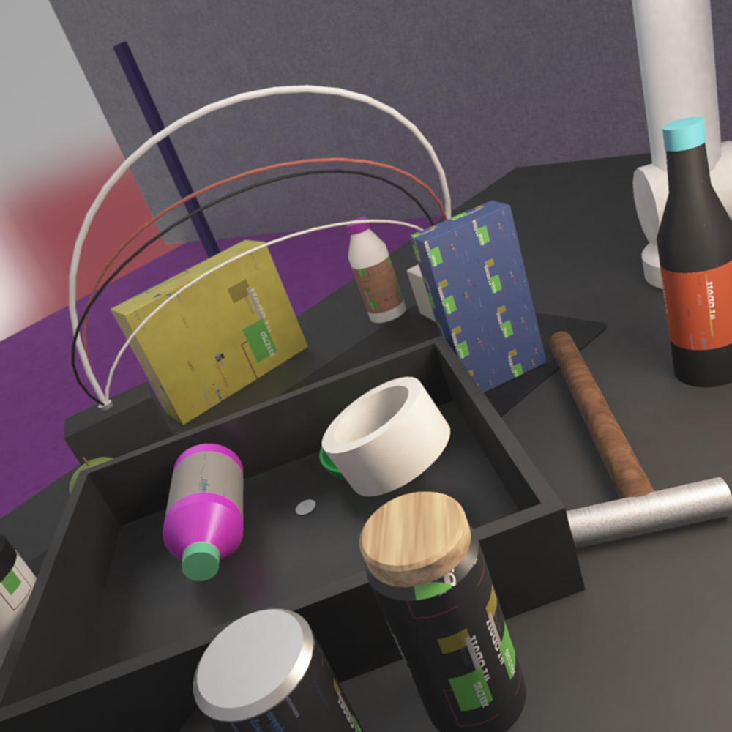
Question: What's the straight distance from the point at x=169, y=398 over to the coin near x=306, y=507? [cm] Reply in plain English.
Answer: roughly 32.0 cm

Question: What's the straight distance from the point at x=527, y=727 over to the box near x=481, y=293? [cm] Reply in plain English.
Answer: roughly 40.1 cm

Question: What's the straight distance from the jar near x=443, y=613 over to the point at x=697, y=282? [cm] Reply in plain English.
Answer: roughly 37.9 cm

Question: What's the straight distance from the point at x=490, y=322 over to the point at x=459, y=327? [cm] Reply in plain English.
Answer: roughly 3.5 cm

Question: What's the straight distance from the hammer near x=626, y=471 over to the point at x=222, y=242? [cm] Reply in plain English.
Answer: roughly 475.2 cm

Question: Could you estimate how far the box near x=481, y=293 is from the camera? [cm] Reply in plain English.
Answer: I'd say 67.7 cm.

Question: Has the jar near x=443, y=613 got more than 40 cm of space between it and the camera?
Answer: no

Question: Is the coin near x=306, y=507 at less than 34 cm from the camera?
Answer: no

